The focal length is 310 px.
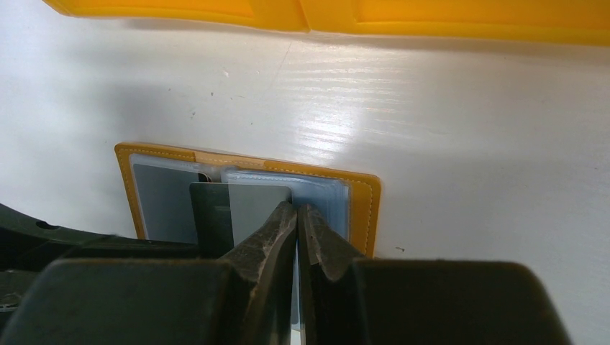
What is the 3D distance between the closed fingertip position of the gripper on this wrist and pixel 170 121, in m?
0.09

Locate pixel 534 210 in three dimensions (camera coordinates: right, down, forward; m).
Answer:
(0.089, 0.015, 0.118)

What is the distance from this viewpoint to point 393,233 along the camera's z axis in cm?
14.4

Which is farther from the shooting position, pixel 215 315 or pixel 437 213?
pixel 437 213

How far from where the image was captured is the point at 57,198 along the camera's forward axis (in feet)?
0.82

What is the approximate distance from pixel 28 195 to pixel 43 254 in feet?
0.56

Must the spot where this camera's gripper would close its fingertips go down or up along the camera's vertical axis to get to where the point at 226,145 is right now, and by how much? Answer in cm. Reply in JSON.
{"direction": "up", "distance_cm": 3.2}

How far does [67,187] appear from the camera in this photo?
23.9 cm

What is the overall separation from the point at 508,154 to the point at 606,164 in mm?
29

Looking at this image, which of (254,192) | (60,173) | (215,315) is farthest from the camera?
(60,173)

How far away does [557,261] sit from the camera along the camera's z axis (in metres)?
0.12

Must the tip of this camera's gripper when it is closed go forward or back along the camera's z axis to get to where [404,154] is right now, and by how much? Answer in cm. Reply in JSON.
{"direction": "back", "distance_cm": 1.9}

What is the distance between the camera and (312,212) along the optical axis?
12.6 centimetres

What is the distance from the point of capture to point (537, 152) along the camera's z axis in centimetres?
11.1

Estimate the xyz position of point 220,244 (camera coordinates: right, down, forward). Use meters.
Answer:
(-0.047, 0.042, 0.177)

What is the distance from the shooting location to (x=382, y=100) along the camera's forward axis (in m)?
0.13

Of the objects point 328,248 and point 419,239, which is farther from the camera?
point 419,239

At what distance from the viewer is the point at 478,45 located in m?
0.11

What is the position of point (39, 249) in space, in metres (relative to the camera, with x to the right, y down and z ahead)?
(-0.122, 0.036, 0.142)

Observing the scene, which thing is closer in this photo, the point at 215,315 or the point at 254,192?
the point at 215,315

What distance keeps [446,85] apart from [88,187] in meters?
0.24

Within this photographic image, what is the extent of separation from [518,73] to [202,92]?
5.41 inches

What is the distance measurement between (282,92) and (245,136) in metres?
0.03

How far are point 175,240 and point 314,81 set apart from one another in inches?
5.29

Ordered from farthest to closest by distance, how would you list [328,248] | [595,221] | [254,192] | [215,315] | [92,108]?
1. [92,108]
2. [254,192]
3. [595,221]
4. [328,248]
5. [215,315]

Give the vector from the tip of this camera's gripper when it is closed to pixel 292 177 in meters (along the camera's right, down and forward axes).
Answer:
(-0.002, -0.015, 0.002)

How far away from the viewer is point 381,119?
0.13 meters
